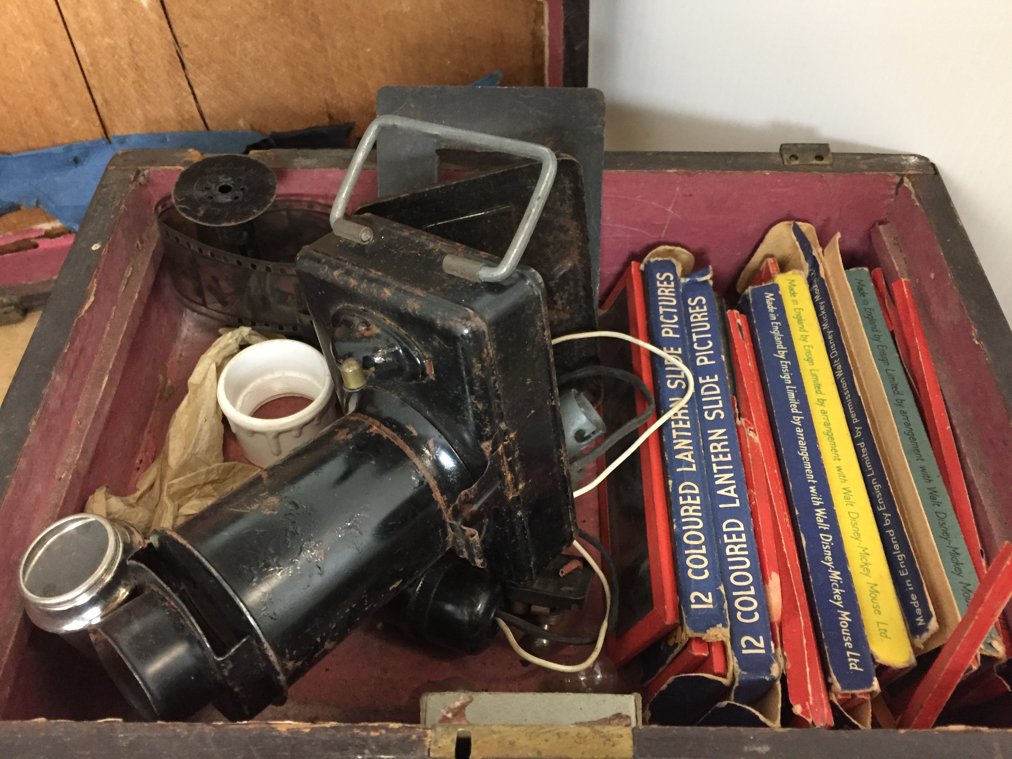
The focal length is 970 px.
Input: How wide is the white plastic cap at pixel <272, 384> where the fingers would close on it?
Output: 0.054 m.
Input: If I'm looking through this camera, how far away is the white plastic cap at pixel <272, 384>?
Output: 0.449 m.
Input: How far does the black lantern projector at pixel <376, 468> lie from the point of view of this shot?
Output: 0.319 m.
